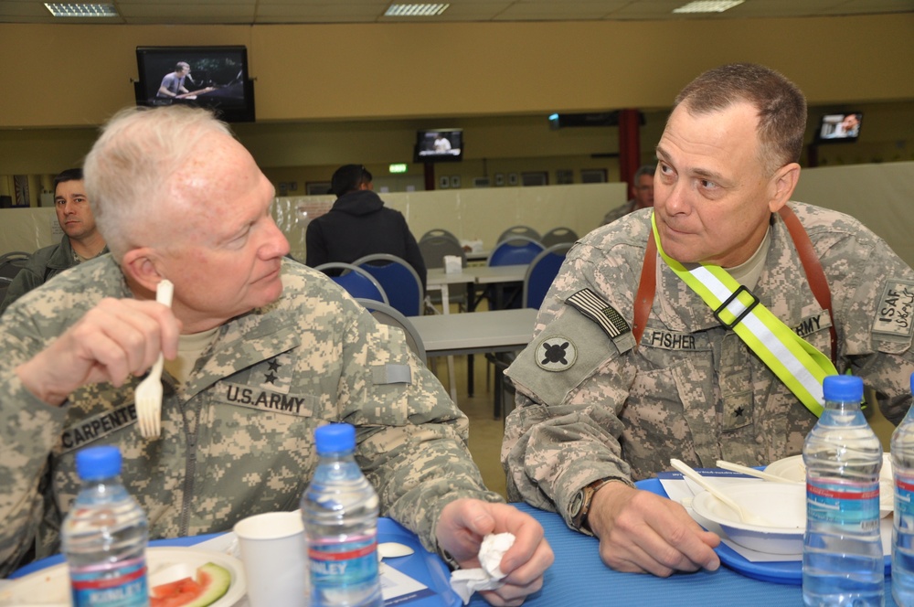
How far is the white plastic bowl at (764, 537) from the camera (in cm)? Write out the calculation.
Edges: (693, 508), (805, 520)
True size ≈ 15.4 cm
Apparent size = √((805 - 693)² + (520 - 508)²) = 113 px
Focal length ≈ 830 px
Distance from the camera = focal length · true size / apparent size = 830 · 15.4 / 113 = 113.1 cm
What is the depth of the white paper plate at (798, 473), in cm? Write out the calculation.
Edges: (764, 470), (891, 467)
True size ≈ 20.0 cm
Apparent size = √((891 - 764)² + (470 - 467)²) = 127 px
Distance from the camera = focal length · true size / apparent size = 830 · 20.0 / 127 = 130.7 cm
